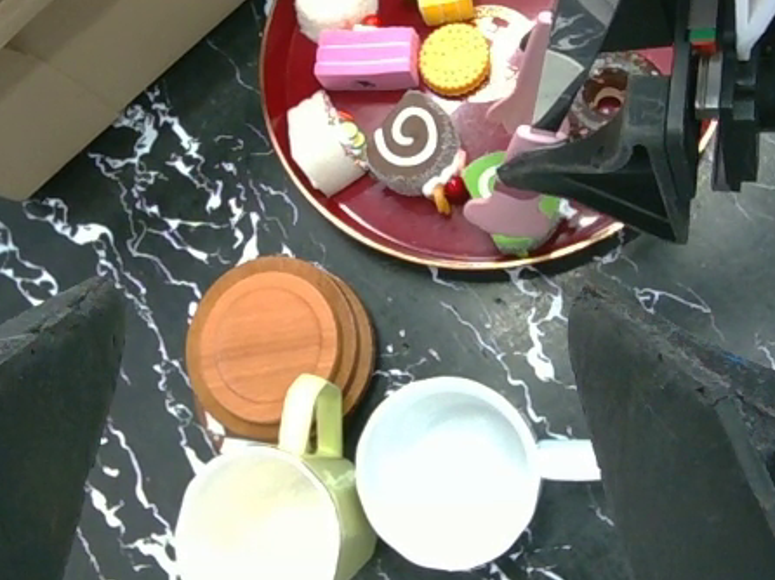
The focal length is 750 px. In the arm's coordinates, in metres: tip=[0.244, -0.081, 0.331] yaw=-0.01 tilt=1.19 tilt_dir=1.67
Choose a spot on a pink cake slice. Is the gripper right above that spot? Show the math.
Pink cake slice: at (365, 58)
Going straight down, the gripper lands at: (470, 379)
Error right in the picture ≈ -0.066 m
Error up in the picture ≈ 0.209 m
Picture right, in the arm's axes = (cos(yaw), sin(yaw)) = (cos(-0.01), sin(-0.01)) = (1.000, -0.010)
Picture up, in the arm's axes = (-sin(yaw), cos(yaw)) = (0.010, 1.000)
Move = error right × picture right + error up × picture up = -0.066 × (1.000, -0.010) + 0.209 × (0.010, 1.000) = (-0.064, 0.210) m
Goal = tip + move = (0.244, -0.081) + (-0.064, 0.210) = (0.180, 0.129) m
Length of the move = √((-0.064)² + 0.210²) = 0.220 m
Lined up (within 0.02 m)? 0.220 ≥ 0.02, so no
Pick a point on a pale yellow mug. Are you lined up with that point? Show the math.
Pale yellow mug: at (273, 535)
Going straight down, the gripper lands at: (470, 379)
Error right in the picture ≈ -0.093 m
Error up in the picture ≈ -0.072 m
Picture right, in the arm's axes = (cos(yaw), sin(yaw)) = (cos(-0.01), sin(-0.01)) = (1.000, -0.010)
Picture up, in the arm's axes = (-sin(yaw), cos(yaw)) = (0.010, 1.000)
Move = error right × picture right + error up × picture up = -0.093 × (1.000, -0.010) + (-0.072) × (0.010, 1.000) = (-0.094, -0.071) m
Goal = tip + move = (0.244, -0.081) + (-0.094, -0.071) = (0.150, -0.152) m
Length of the move = √((-0.094)² + (-0.071)²) = 0.118 m
Lined up (within 0.02 m)? 0.118 ≥ 0.02, so no
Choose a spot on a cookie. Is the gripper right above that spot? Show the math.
Cookie: at (457, 49)
Going straight down, the gripper lands at: (470, 379)
Error right in the picture ≈ -0.007 m
Error up in the picture ≈ 0.216 m
Picture right, in the arm's axes = (cos(yaw), sin(yaw)) = (cos(-0.01), sin(-0.01)) = (1.000, -0.010)
Picture up, in the arm's axes = (-sin(yaw), cos(yaw)) = (0.010, 1.000)
Move = error right × picture right + error up × picture up = -0.007 × (1.000, -0.010) + 0.216 × (0.010, 1.000) = (-0.005, 0.216) m
Goal = tip + move = (0.244, -0.081) + (-0.005, 0.216) = (0.239, 0.135) m
Length of the move = √((-0.005)² + 0.216²) = 0.216 m
Lined up (within 0.02 m)? 0.216 ≥ 0.02, so no
